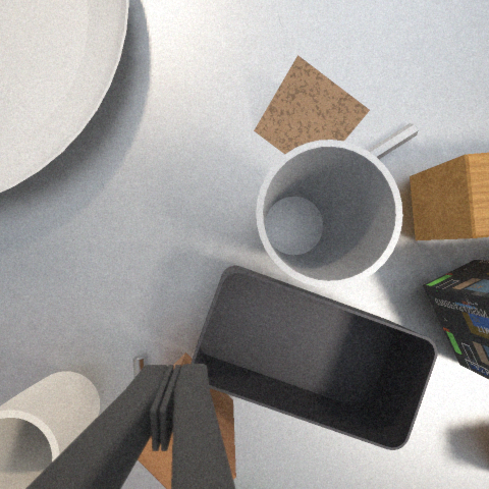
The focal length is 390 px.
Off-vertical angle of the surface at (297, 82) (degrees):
40
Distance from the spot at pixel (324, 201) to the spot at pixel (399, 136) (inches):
2.9
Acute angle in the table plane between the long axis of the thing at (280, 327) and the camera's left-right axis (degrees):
20
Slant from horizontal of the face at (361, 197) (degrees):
84
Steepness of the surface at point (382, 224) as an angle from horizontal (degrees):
84
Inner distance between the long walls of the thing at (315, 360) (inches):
2.5
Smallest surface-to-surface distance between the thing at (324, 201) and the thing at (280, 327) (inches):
0.4
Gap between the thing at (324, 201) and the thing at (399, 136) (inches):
1.4
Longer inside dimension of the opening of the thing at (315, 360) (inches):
4.9
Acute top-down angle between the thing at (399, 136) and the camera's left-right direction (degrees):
32
